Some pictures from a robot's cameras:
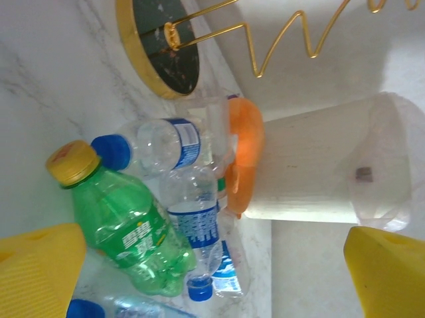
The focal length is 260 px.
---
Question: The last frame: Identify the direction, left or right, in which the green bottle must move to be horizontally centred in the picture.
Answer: right

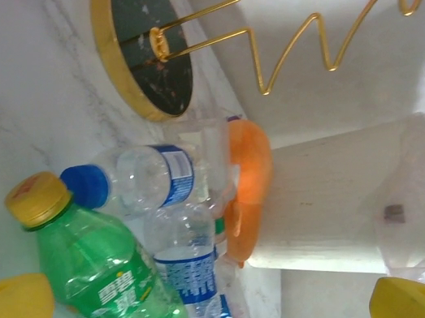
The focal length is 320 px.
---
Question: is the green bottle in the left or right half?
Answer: left

